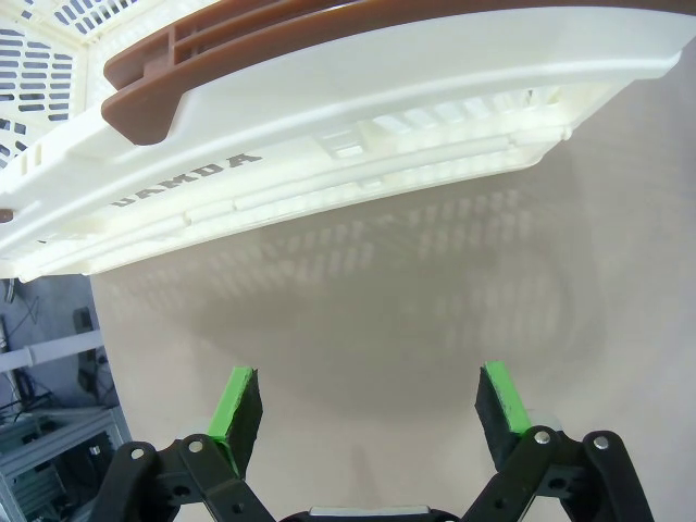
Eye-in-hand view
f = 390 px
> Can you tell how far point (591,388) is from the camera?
9.2 inches
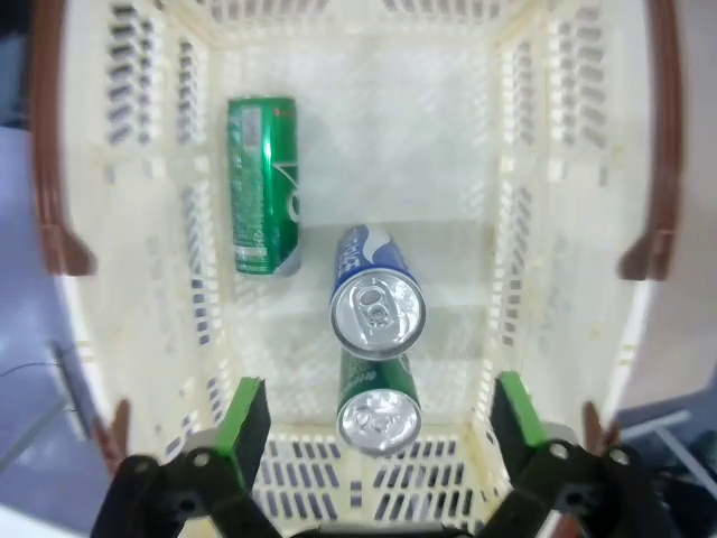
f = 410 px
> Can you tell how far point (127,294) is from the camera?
7.2 inches
